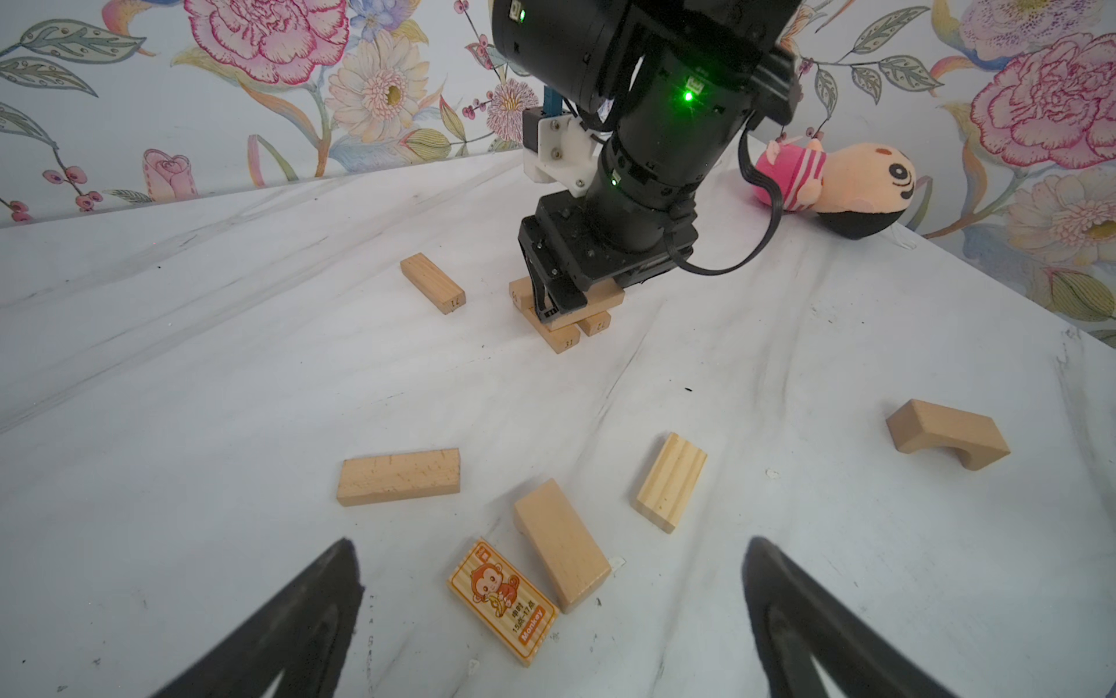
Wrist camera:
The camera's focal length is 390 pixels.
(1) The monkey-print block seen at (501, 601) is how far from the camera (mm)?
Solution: 215 millimeters.
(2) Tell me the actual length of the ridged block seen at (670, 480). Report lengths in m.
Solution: 0.061 meters.
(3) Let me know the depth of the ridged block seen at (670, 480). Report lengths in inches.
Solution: 10.6 inches.
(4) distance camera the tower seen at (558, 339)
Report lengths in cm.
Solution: 34.3 centimeters.
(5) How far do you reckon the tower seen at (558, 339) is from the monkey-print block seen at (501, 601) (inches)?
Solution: 7.4 inches.
